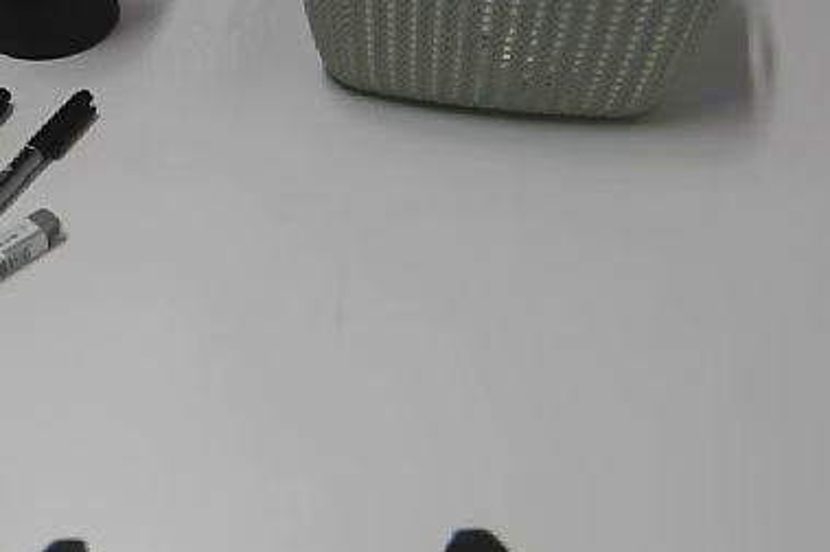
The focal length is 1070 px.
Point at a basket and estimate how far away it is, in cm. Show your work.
Location: (531, 12)
Endpoints: (307, 14), (715, 14)
Apparent size = 715 − 307 = 408 px
Actual size ≈ 17.3 cm
Depth = focal length × actual size ÷ apparent size = 1070 × 17.3 ÷ 408 = 45.4 cm
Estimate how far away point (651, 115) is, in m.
0.501
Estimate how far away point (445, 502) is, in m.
0.375
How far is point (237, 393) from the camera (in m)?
0.406
